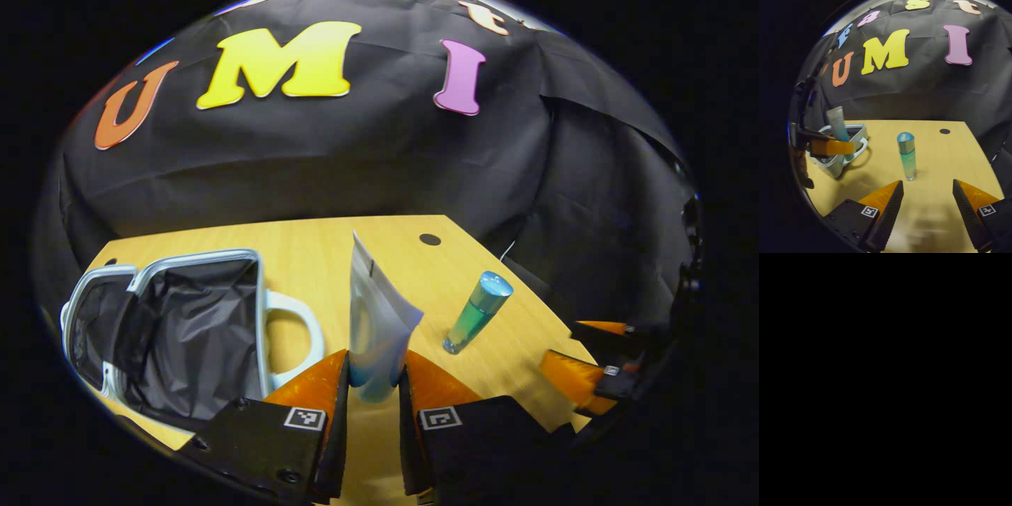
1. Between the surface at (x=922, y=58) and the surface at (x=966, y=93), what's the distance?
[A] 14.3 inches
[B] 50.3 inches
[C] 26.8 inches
[A] 14.3 inches
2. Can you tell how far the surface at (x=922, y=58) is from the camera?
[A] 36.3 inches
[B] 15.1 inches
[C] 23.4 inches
[C] 23.4 inches
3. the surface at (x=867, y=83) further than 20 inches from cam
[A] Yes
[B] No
[A] Yes
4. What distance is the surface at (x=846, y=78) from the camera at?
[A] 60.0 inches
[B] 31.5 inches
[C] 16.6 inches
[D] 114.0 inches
[B] 31.5 inches
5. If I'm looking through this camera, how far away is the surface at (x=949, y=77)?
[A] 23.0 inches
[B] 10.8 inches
[A] 23.0 inches
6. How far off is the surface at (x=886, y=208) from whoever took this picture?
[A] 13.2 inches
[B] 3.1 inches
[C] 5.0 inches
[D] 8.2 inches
[B] 3.1 inches
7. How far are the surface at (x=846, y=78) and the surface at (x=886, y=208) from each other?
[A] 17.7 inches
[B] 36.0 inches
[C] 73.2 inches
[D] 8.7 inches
[B] 36.0 inches
